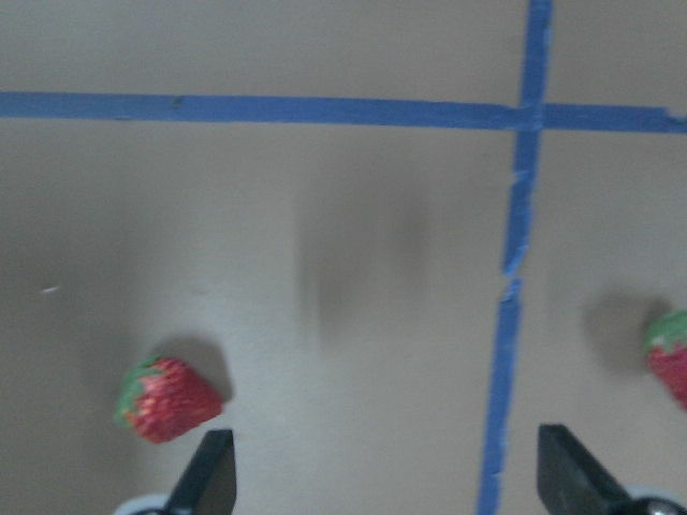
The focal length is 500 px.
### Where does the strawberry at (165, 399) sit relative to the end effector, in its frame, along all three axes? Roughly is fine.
8 cm left; 0 cm up; 2 cm forward

